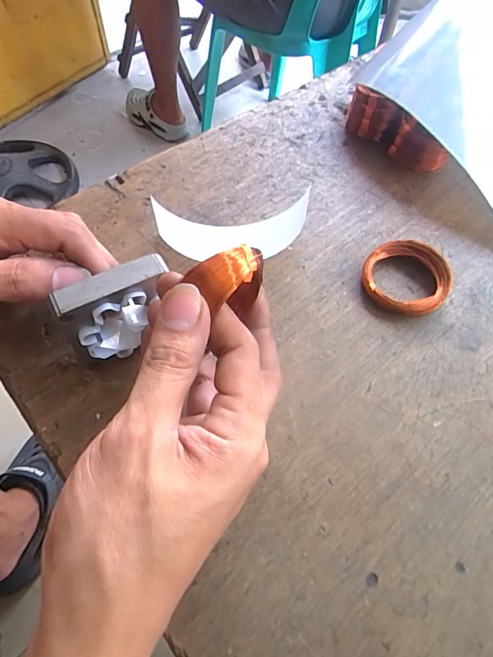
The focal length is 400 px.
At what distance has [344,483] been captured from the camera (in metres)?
0.208

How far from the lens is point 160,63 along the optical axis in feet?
4.242

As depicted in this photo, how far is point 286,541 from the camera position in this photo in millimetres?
194

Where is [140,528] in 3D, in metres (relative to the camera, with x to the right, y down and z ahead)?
(-0.034, 0.065, 0.129)

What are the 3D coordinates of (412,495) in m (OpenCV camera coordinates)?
(0.085, 0.086, 0.206)

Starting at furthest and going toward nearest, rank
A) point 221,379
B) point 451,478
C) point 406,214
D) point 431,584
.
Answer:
point 406,214, point 451,478, point 431,584, point 221,379

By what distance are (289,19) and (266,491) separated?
1.054 m

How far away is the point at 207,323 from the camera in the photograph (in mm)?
167

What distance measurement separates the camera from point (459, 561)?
0.626ft

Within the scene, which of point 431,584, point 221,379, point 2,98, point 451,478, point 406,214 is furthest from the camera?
point 2,98

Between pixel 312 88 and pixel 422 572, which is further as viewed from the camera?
pixel 312 88

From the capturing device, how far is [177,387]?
0.153 metres

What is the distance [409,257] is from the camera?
0.277 metres

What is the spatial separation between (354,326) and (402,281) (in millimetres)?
53

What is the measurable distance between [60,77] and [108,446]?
182.4cm

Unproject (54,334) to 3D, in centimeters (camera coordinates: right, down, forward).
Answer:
(-11.9, 0.4, 24.8)

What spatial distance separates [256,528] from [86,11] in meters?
1.892

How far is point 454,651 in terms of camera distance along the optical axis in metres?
0.173

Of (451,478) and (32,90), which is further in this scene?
(32,90)

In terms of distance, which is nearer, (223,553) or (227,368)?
(227,368)

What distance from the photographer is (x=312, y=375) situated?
240 millimetres

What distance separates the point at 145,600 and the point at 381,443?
0.143 meters

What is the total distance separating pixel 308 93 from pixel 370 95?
82 mm
